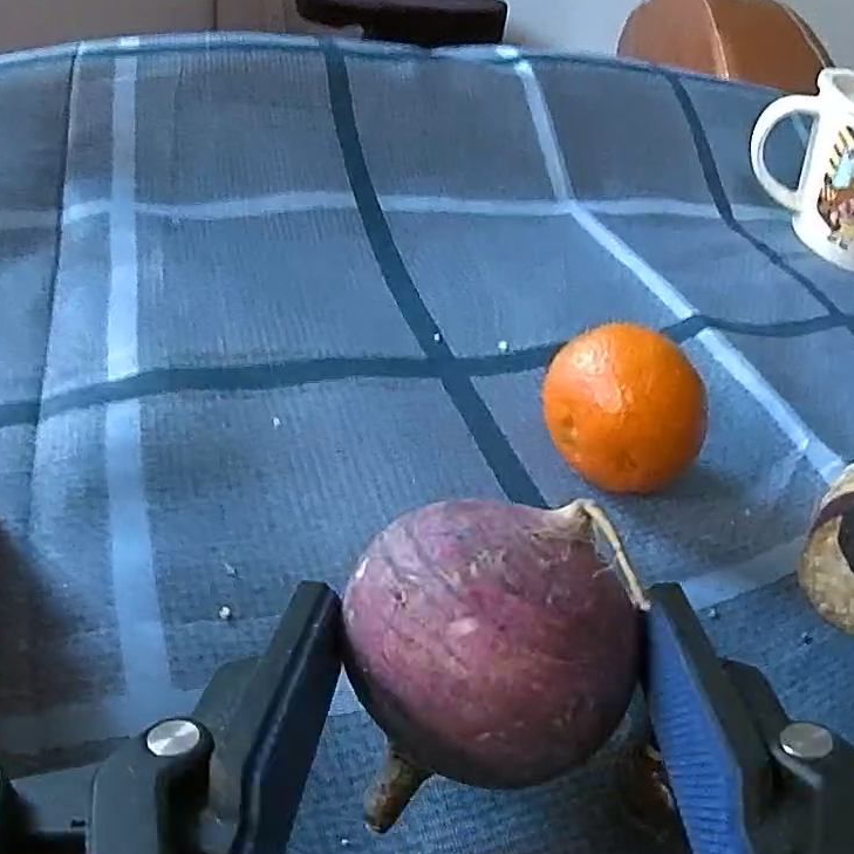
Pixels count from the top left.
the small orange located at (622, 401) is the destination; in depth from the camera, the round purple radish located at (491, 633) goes farther
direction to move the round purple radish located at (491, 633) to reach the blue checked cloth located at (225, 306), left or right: left
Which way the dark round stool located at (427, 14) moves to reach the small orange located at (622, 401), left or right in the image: right.
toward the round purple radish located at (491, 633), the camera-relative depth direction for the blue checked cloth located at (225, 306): closer
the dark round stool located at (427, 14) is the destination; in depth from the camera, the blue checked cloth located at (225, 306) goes farther
